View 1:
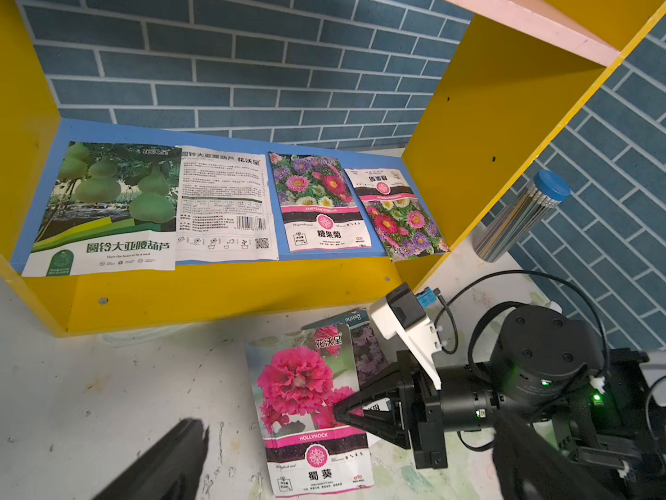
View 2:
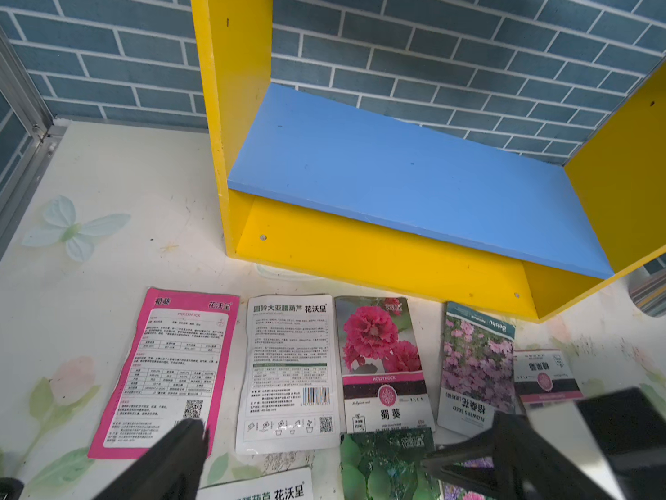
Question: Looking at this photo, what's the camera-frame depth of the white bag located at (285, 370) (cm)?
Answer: I'd estimate 36.8 centimeters.

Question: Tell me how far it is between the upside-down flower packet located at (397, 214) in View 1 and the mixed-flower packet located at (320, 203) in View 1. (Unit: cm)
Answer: Around 12.3 centimeters.

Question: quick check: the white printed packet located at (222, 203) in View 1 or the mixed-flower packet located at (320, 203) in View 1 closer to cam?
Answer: It's the white printed packet.

